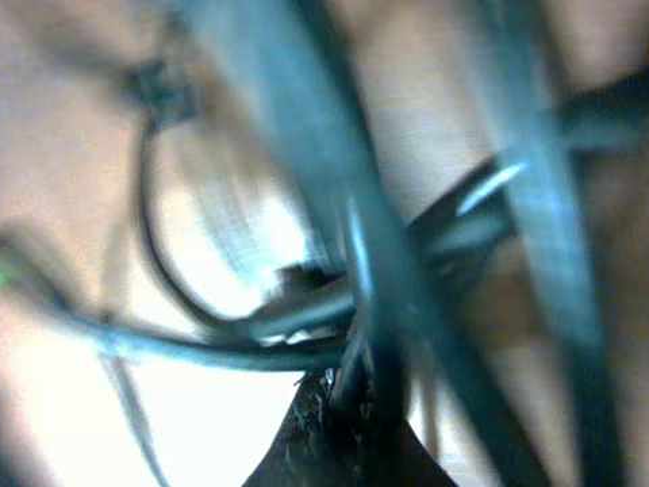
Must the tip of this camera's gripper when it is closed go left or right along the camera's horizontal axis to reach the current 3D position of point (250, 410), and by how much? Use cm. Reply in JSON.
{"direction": "left", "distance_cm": 2.7}

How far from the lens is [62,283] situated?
191 mm

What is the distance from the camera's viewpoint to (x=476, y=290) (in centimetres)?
11.4

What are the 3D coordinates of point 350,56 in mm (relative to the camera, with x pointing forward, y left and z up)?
(123, -8, 53)

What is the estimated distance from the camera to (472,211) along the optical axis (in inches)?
4.41

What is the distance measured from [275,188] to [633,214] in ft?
0.31

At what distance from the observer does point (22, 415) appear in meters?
0.22

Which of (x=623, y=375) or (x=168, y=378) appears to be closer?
(x=623, y=375)

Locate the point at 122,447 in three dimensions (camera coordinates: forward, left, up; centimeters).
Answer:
(19.0, 8.7, -8.8)

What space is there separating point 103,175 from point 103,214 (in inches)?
0.61

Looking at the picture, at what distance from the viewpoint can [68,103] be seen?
174 mm

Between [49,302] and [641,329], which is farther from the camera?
[49,302]

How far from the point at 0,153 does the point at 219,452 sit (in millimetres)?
162

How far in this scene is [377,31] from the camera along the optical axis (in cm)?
11.9

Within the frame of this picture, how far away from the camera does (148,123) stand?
158mm

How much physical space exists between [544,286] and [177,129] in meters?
0.12

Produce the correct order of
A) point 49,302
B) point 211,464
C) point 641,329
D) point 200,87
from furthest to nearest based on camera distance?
point 49,302, point 211,464, point 200,87, point 641,329

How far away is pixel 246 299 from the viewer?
14.7cm

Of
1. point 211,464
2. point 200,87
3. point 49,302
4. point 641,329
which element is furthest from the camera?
point 49,302

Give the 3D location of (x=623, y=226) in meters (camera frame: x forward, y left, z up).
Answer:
(0.101, -0.070, 0.004)

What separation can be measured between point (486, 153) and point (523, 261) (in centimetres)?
2.9

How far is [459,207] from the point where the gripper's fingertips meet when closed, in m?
0.06

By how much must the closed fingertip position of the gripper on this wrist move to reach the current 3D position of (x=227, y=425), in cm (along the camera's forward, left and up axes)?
(6.7, 3.7, -3.3)

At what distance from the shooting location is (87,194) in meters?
0.18

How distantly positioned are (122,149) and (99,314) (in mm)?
70

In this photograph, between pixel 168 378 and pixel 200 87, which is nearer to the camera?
pixel 200 87

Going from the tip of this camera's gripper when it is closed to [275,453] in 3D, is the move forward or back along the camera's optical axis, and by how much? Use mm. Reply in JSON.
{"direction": "back", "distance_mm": 31}
